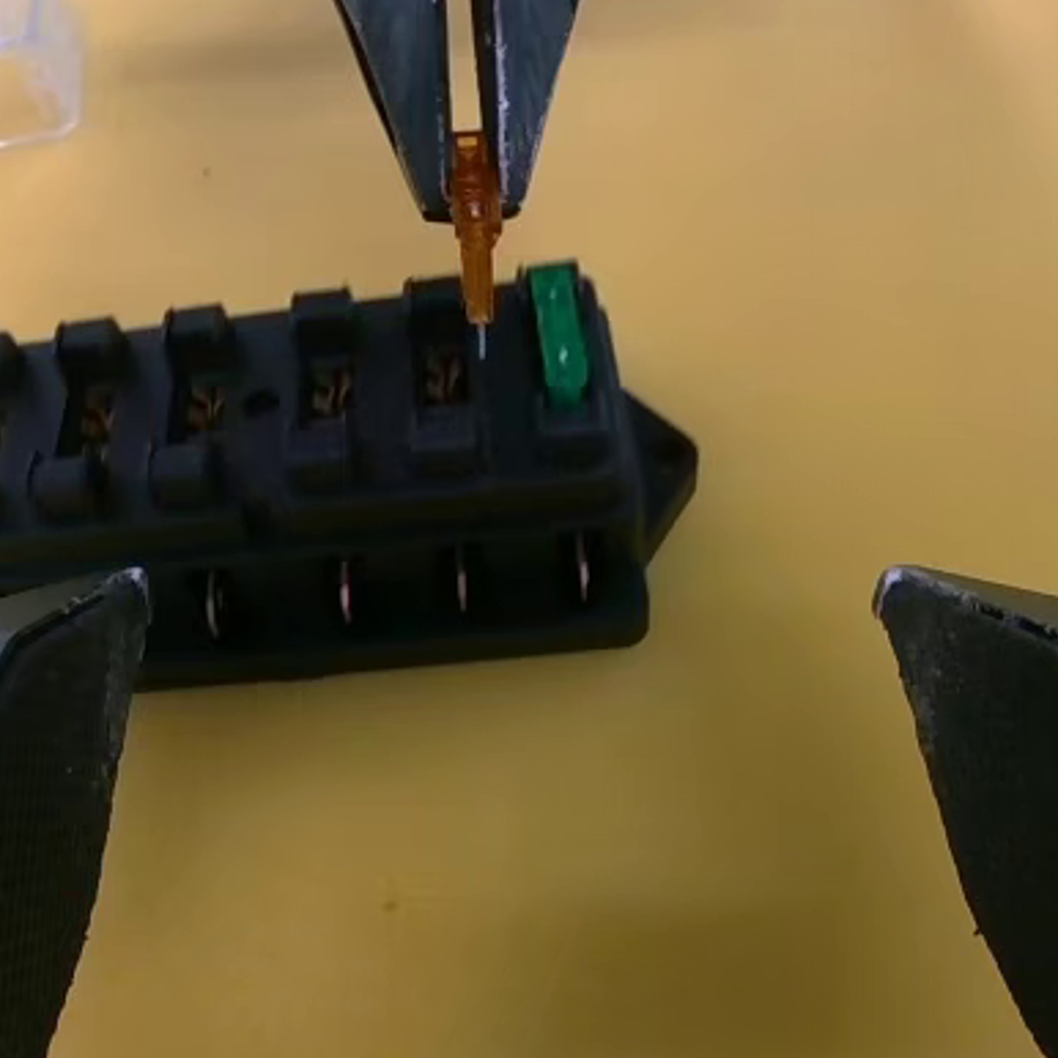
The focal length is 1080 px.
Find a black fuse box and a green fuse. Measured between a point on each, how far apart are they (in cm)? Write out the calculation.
Black fuse box: at (346, 491), depth ≈ 13.2 cm
Green fuse: at (549, 283), depth ≈ 13.9 cm
Gap across the image ≈ 3.8 cm
Depth gap = 13.9 − 13.2 = 0.7 cm
Straight-line distance = √(gap across the image² + depth gap²) = √(3.8² + 0.7²) = 3.9 cm
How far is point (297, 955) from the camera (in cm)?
12.1
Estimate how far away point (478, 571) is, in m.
0.138
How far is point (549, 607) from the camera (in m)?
0.138
